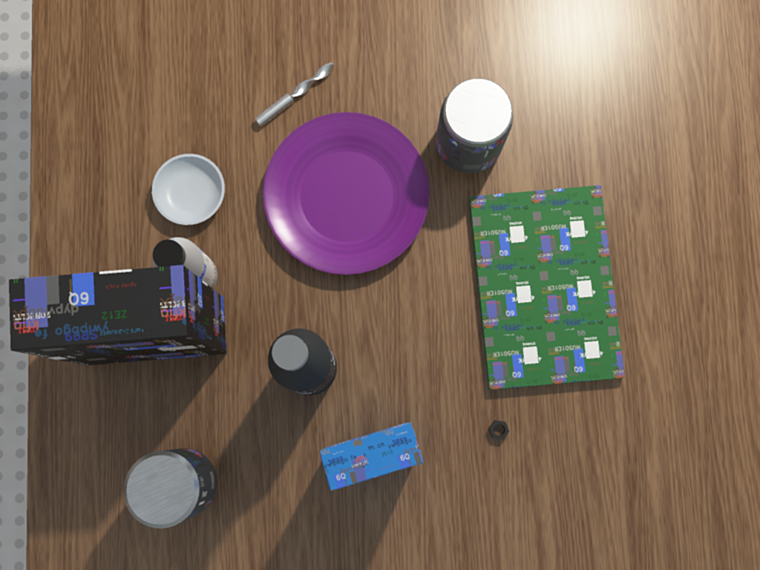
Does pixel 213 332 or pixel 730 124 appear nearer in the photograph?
pixel 213 332

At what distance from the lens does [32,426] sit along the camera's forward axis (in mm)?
1041

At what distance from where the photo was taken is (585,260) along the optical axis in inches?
41.37

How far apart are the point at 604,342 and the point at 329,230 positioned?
32.8cm

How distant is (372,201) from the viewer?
1.072 m

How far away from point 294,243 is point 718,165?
0.489 metres

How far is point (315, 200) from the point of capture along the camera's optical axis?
3.518 ft

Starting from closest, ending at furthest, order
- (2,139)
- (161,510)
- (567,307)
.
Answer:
(161,510) < (567,307) < (2,139)

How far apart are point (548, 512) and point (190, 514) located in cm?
38.0

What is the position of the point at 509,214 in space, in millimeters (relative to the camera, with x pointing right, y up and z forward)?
(144, 79, 1059)

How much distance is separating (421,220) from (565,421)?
0.887 feet

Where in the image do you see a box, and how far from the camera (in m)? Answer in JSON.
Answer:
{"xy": [370, 456], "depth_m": 0.861}

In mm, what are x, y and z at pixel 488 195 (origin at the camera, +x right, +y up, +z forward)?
(121, 100, 1062)

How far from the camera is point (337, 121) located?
3.510 feet

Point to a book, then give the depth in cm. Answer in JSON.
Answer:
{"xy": [545, 287], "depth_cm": 104.7}

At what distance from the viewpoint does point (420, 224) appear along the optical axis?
3.441 feet

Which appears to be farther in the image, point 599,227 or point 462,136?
point 599,227

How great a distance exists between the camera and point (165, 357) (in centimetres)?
103.0

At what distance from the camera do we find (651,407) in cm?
104.2
